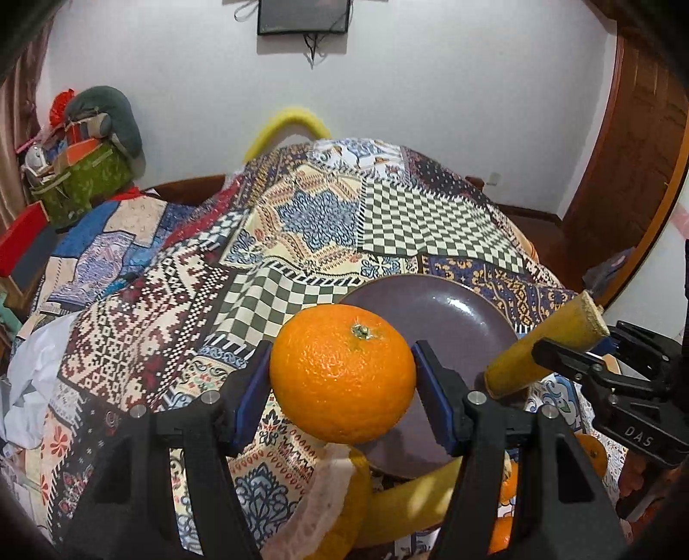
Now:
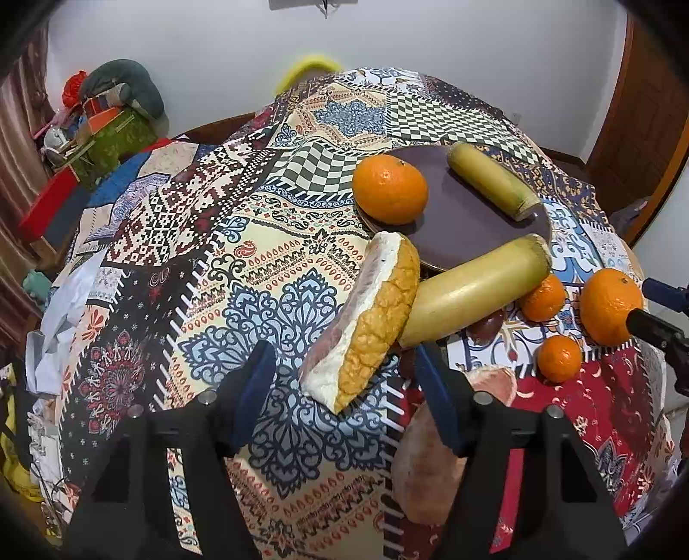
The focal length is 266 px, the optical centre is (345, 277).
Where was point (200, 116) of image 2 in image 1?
[175, 164]
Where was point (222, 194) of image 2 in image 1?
[168, 338]
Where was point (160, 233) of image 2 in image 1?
[110, 363]
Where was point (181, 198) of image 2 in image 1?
[128, 325]
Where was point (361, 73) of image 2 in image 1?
[336, 150]
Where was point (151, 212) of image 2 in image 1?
[99, 334]
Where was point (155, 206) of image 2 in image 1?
[103, 327]
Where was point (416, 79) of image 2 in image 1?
[397, 157]
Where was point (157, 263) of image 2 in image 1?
[111, 400]
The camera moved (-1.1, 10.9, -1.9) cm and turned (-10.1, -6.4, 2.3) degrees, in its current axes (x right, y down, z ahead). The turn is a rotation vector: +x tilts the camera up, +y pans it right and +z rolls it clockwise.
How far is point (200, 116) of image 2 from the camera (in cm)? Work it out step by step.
Same point in image 1: (175, 164)
Lens distortion: too large to triangulate
Estimated depth ≈ 113.9 cm
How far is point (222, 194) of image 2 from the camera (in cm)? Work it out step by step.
Same point in image 1: (168, 338)
Lens distortion: too large to triangulate
Estimated depth ≈ 24.1 cm
